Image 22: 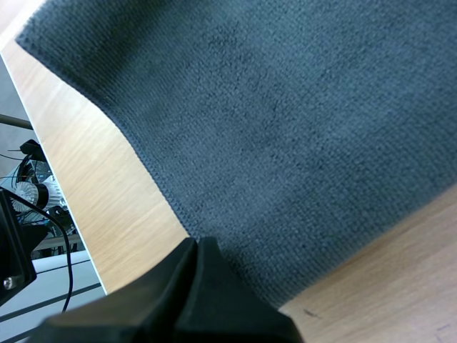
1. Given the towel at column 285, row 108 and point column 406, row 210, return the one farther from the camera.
The towel at column 285, row 108.
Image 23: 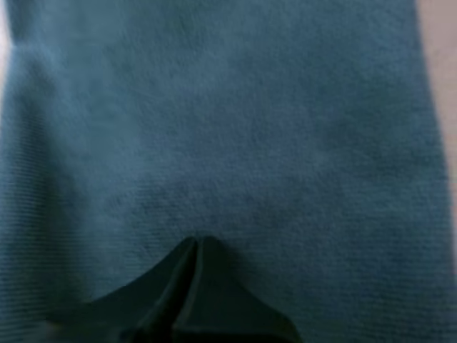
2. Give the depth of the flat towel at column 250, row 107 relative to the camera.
About 11.8 centimeters.
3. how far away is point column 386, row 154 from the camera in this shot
About 10.3 centimeters.
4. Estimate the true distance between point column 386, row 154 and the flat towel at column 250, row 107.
About 5.7 centimeters.
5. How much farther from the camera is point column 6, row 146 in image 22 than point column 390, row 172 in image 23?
132.1 centimeters.
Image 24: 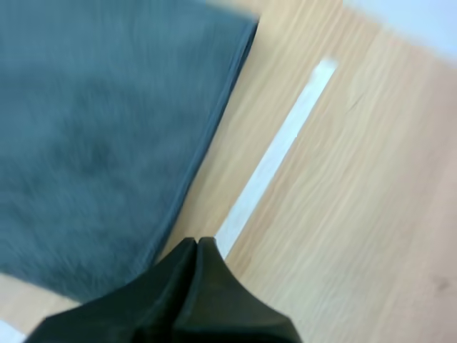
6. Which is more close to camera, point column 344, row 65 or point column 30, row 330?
Point column 30, row 330.
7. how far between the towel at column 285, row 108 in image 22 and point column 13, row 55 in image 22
About 23.1 centimeters.
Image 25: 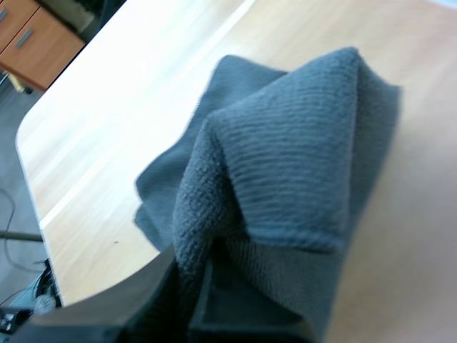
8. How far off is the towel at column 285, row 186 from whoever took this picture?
About 10.3 centimeters.
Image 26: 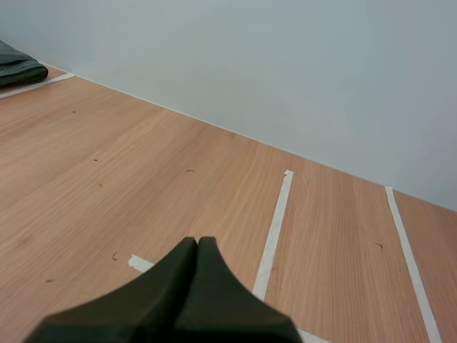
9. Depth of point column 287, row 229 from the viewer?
About 32.5 centimeters.
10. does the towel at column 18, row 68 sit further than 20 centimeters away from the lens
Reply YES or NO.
YES.
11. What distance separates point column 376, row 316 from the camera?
About 25.7 centimeters.
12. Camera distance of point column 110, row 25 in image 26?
About 45.3 centimeters.
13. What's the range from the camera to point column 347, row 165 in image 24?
About 17.7 centimeters.
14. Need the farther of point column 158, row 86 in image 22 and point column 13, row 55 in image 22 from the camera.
Point column 13, row 55 in image 22.
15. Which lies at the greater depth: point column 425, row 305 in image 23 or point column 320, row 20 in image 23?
Point column 320, row 20 in image 23.
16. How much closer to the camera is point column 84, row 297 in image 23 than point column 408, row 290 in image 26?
17.0 centimeters.
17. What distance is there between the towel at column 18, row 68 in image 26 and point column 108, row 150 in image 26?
About 24.2 centimeters.
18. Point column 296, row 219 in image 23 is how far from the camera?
About 10.8 centimeters.
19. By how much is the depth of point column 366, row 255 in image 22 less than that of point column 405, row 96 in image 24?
6.9 centimeters.
